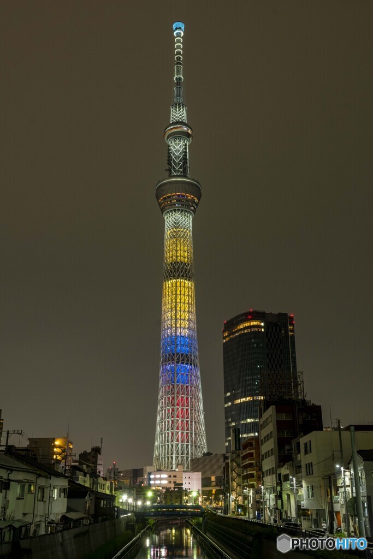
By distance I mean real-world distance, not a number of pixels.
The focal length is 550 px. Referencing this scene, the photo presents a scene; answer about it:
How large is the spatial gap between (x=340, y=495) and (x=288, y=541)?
2197cm

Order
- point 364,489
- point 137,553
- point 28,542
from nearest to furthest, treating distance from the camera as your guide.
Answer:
1. point 28,542
2. point 364,489
3. point 137,553

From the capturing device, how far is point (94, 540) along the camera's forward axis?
4897 cm

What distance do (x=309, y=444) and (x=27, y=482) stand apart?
36.3 m

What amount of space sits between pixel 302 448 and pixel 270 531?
30.9 m

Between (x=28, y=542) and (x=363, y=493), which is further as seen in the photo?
(x=363, y=493)

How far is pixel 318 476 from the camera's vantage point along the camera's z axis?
209 ft

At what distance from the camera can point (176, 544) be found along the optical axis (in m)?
79.9

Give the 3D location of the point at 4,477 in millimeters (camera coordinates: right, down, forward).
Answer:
(-13262, 14394, 40312)

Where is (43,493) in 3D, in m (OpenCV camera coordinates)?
(-12.64, 18.96, 49.16)

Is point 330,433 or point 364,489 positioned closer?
point 364,489

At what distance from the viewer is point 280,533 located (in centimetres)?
3850

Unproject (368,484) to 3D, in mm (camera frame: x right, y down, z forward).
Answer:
(15364, 17325, 46844)

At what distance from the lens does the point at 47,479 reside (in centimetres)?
5031

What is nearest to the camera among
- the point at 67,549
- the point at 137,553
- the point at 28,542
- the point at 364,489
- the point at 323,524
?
the point at 28,542

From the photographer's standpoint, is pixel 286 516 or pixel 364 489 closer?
pixel 364 489

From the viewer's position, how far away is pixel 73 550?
39.5 m

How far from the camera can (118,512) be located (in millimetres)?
77250

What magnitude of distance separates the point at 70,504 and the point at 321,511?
29027 millimetres

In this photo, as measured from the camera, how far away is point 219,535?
72938mm

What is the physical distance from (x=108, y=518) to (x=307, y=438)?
25.5 meters

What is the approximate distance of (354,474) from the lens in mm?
28969

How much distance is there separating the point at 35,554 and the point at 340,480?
113 feet
